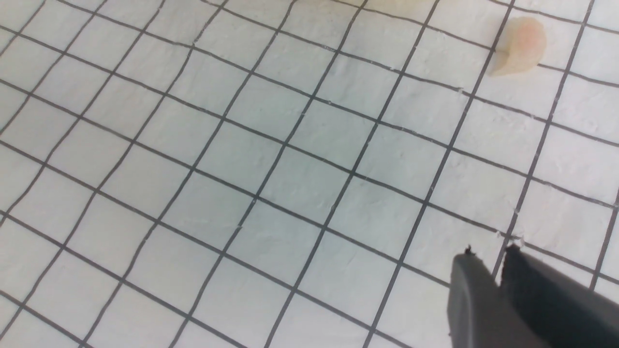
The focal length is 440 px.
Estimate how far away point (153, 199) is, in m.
0.285
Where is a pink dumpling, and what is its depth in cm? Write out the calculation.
Pixel: (523, 44)
Opposite edges: (498, 42), (542, 56)
Span in the image = sqrt((542 - 498)^2 + (56 - 42)^2) = 46 px
True span: about 3.0 cm
Depth = focal length * true span / span in the image = 440 * 3.0 / 46 = 28.7 cm
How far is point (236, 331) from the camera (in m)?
0.250
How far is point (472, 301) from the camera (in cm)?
8.7
